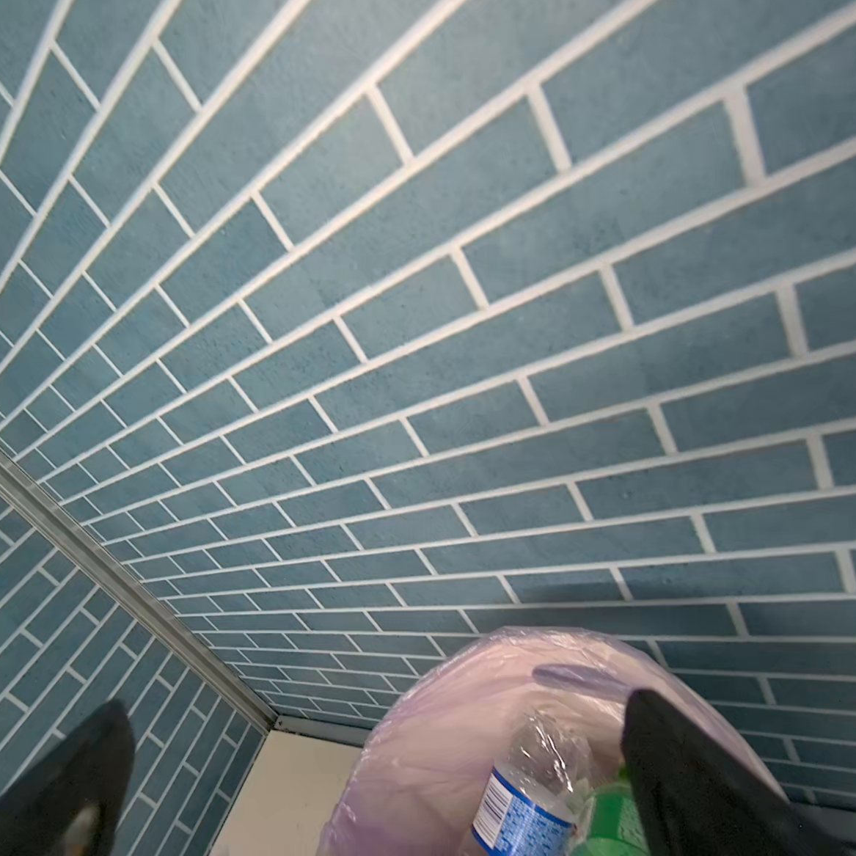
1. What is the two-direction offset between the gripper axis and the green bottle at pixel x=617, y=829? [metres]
0.148 metres to the right, 0.242 metres down
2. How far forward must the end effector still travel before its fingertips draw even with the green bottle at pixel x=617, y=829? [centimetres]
10.3 centimetres
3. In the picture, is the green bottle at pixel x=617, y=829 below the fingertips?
yes
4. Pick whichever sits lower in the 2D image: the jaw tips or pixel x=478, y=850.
pixel x=478, y=850
